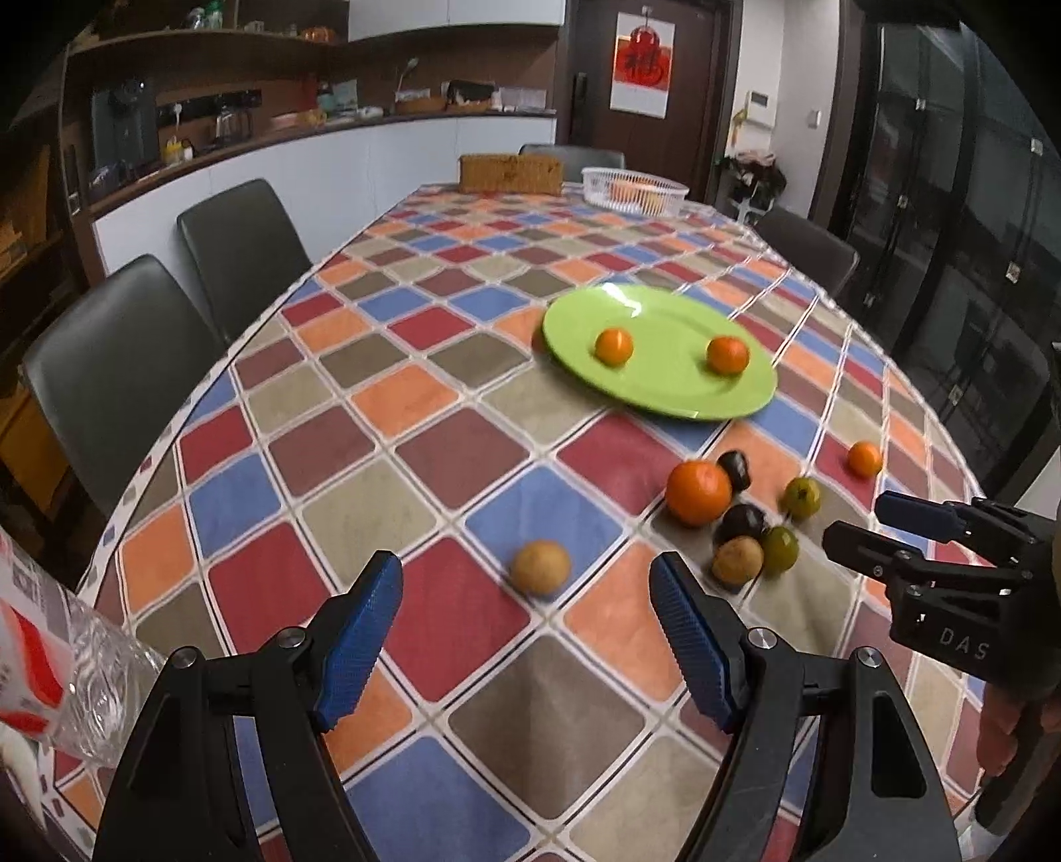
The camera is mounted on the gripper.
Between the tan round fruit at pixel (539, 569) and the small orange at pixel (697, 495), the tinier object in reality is the tan round fruit.
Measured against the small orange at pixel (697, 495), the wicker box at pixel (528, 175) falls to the left in the image.
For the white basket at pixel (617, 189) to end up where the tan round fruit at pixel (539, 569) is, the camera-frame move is 196 mm left, 635 mm down and 570 mm back.
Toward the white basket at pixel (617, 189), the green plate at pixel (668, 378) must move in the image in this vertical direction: up.
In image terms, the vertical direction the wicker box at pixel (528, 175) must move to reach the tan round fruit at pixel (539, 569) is down.
